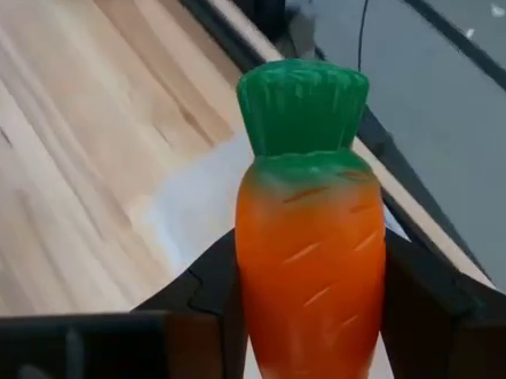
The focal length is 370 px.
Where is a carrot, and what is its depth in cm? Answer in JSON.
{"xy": [309, 228], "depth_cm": 7.8}
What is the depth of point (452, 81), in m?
1.344
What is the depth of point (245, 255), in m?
0.080
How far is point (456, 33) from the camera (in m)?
1.419
